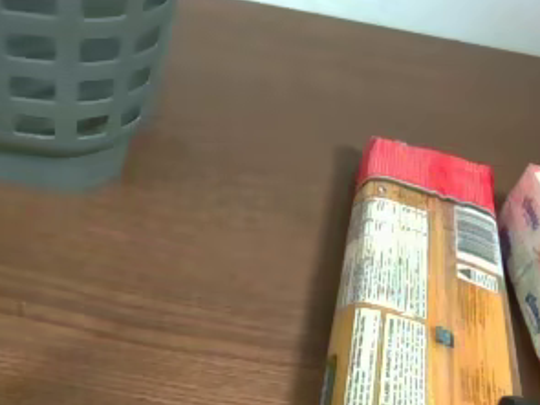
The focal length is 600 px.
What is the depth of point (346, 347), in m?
0.259
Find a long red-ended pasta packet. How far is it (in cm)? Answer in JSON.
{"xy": [418, 380], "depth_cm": 24.7}
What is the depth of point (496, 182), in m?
0.421
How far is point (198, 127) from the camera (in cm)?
41.3
